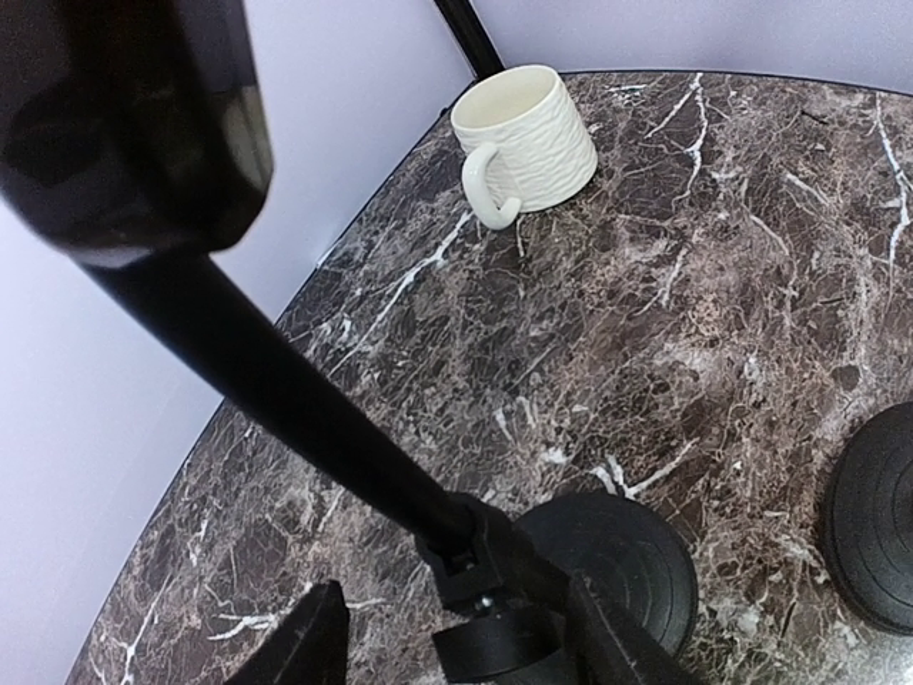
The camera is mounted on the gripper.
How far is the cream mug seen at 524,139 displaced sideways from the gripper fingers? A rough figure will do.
right 2 in
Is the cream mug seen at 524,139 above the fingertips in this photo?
yes
